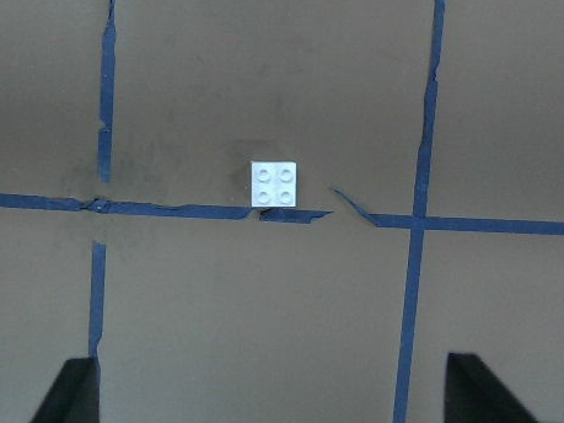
Input: From this photo, how wide is the white block in mm?
Output: 31
Input: Guess how far the white block is from the lens. In mm, please.
Output: 408
